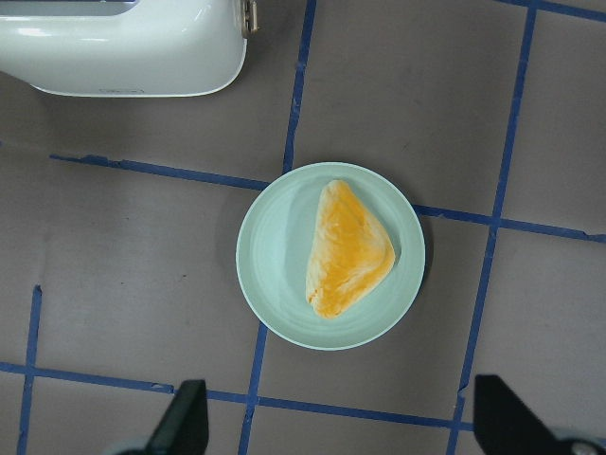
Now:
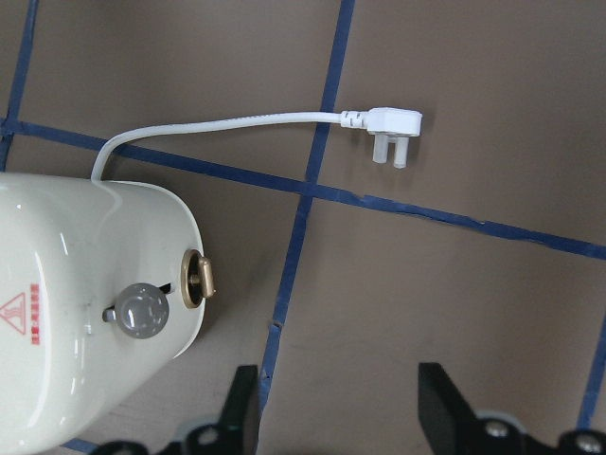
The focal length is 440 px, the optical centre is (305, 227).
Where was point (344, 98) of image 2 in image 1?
out of view
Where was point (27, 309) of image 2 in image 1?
out of view
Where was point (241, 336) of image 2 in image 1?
[276, 75]
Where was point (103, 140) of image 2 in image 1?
out of view
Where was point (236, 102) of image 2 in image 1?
out of view
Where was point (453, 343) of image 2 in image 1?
[425, 70]
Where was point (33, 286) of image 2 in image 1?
out of view
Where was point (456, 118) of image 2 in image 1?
out of view
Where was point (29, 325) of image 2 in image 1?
out of view
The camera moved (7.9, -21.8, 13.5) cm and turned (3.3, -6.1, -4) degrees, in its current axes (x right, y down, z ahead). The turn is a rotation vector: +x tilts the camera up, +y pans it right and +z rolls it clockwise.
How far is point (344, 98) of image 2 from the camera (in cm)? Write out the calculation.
In image 1: out of view, so can't triangulate
Depth: about 32.9 cm
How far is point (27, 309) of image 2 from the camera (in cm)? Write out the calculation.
In image 1: out of view, so can't triangulate
Depth: about 18.1 cm
